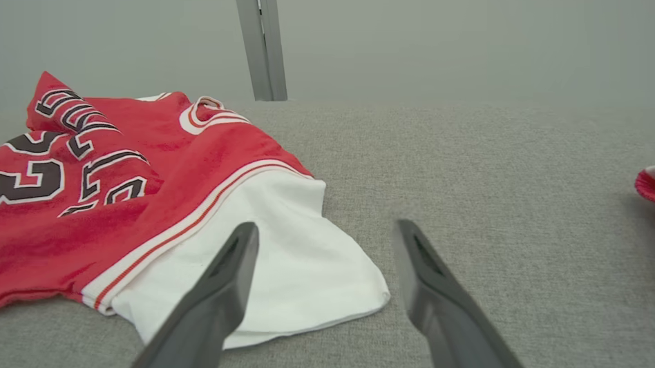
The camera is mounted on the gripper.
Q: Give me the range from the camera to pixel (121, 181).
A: It's about 23.5 cm away.
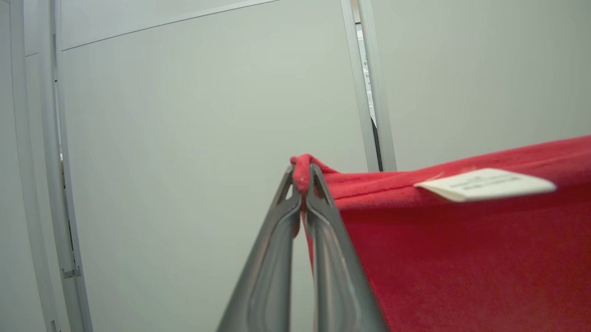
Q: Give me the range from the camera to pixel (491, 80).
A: It's about 60.4 cm away.
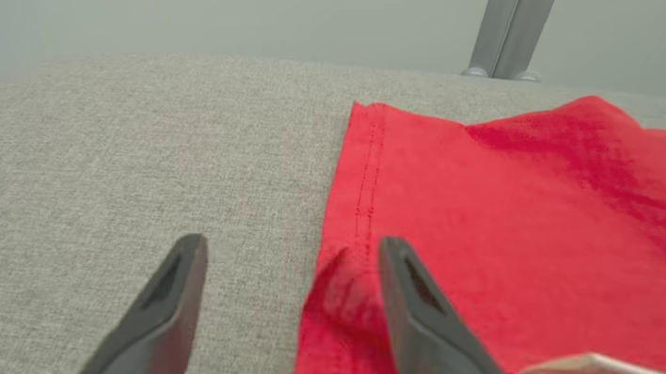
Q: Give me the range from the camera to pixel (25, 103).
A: It's about 25.2 cm away.
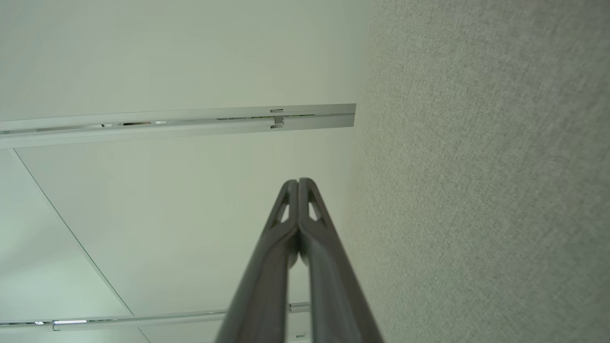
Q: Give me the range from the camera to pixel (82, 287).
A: It's about 89.8 cm away.
